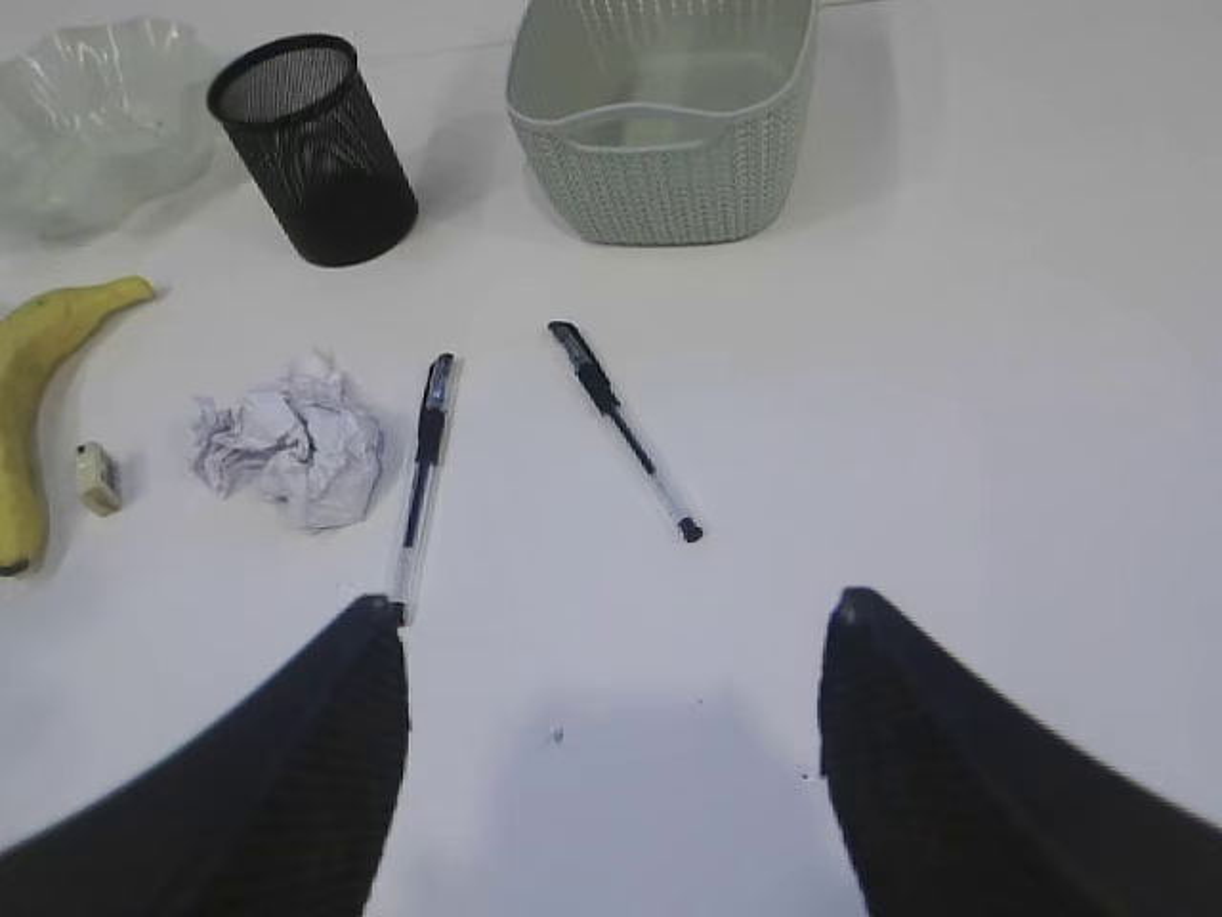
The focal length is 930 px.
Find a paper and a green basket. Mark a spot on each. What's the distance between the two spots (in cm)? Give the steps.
Paper: at (298, 440), depth ≈ 43.4 cm
Green basket: at (659, 109), depth ≈ 42.9 cm
Offset in the image plane ≈ 22.4 cm
Depth offset = 43.4 - 42.9 = 0.5 cm
Total distance = √(offset in the image plane² + depth offset²) = √(22.4² + 0.5²) = 22.4 cm
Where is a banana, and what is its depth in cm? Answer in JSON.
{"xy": [62, 319], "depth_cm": 54.0}
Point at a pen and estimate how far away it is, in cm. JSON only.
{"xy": [592, 377], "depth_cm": 46.5}
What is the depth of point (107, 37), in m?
0.701
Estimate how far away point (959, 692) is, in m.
0.091
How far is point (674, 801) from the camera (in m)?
0.346
